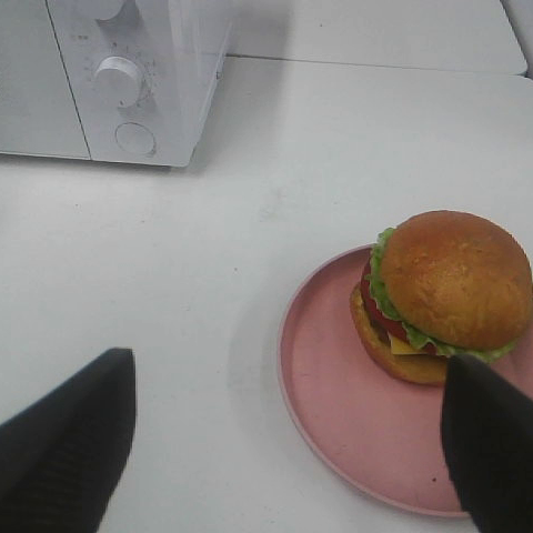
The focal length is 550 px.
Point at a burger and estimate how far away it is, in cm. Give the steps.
Position in the image: (445, 298)
Edge pixels: (359, 333), (524, 254)
Apparent size = sqrt((524 - 359)**2 + (333 - 254)**2) = 183 px
True size ~ 12.1 cm
Depth = focal length * true size / apparent size = 550 * 12.1 / 183 = 36.4 cm
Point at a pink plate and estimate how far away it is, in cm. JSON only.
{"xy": [329, 412], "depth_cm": 36.8}
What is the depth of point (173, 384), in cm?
38.5
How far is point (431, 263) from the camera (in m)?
0.345
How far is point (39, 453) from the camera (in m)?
0.073
